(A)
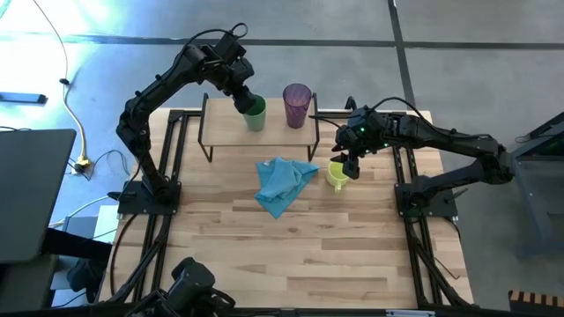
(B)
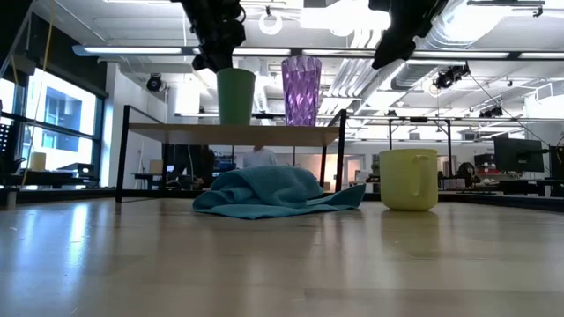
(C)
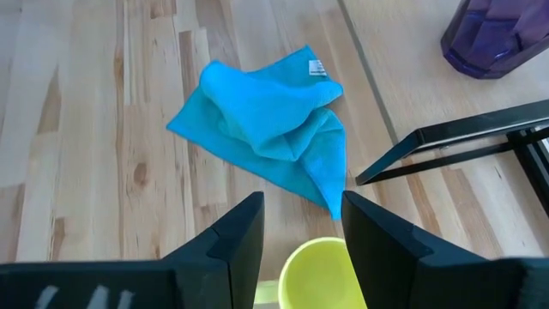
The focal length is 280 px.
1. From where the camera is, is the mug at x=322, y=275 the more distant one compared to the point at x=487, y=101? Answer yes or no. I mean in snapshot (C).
Yes.
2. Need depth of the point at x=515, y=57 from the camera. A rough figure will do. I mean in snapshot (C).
Around 19 centimeters.
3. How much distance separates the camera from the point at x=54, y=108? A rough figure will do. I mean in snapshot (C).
Around 41 centimeters.
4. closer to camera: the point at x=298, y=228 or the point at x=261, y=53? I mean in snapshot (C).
The point at x=298, y=228.
